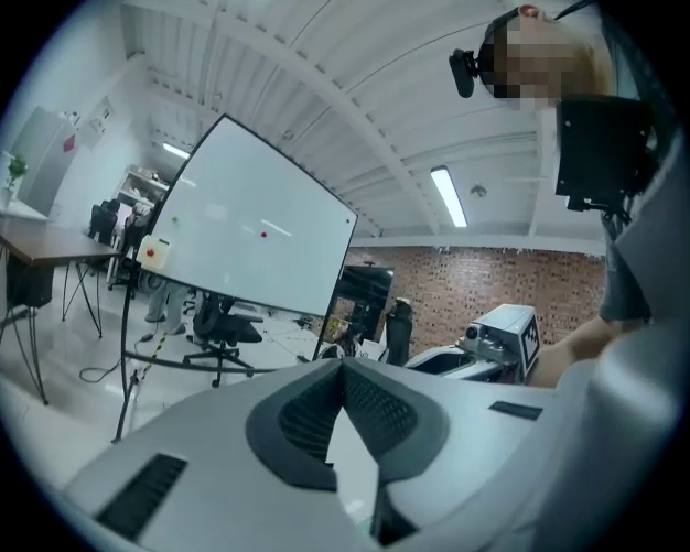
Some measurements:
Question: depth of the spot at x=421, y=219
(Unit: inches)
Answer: 164.1 inches

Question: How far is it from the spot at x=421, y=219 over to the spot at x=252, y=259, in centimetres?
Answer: 436.4 centimetres

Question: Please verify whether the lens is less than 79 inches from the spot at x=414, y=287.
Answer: No

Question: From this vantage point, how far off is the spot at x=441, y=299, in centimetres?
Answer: 349.5 centimetres

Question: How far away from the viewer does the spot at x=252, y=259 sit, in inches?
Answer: 42.3 inches

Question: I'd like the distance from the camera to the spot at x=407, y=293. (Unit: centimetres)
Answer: 413.6 centimetres

